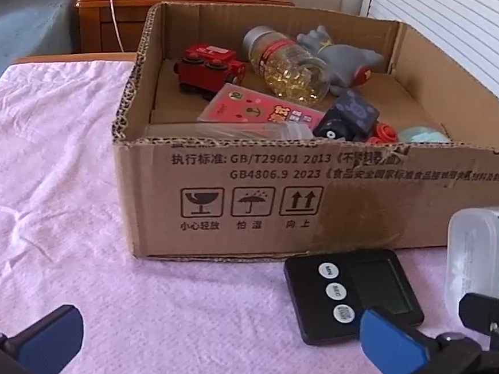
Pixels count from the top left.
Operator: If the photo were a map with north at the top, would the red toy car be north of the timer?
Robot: yes
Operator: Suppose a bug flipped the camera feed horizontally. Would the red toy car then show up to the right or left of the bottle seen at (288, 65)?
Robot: right
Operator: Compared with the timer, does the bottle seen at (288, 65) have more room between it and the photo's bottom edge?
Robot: yes
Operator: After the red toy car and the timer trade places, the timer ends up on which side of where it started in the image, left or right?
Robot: left
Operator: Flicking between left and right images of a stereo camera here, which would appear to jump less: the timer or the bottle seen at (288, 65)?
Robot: the bottle
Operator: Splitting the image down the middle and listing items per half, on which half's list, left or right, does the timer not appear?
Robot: left
